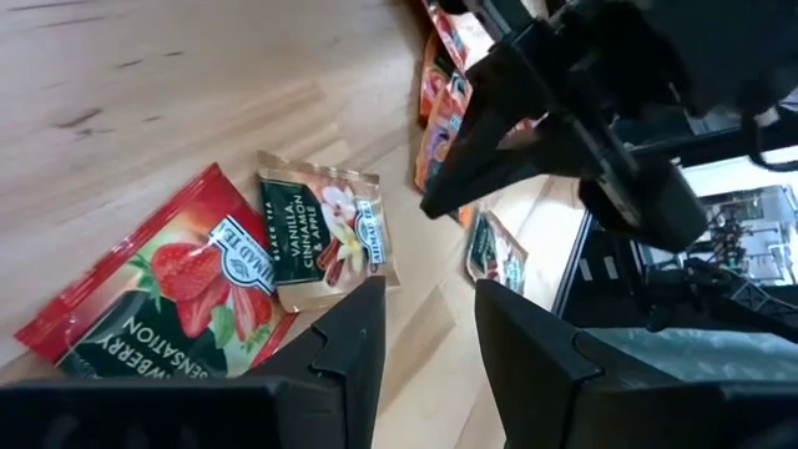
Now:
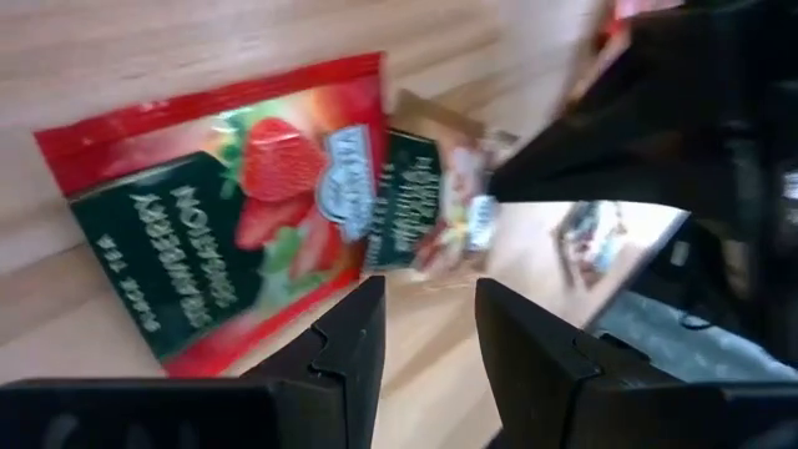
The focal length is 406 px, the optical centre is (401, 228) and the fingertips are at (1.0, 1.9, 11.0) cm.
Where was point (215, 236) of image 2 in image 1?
[165, 338]
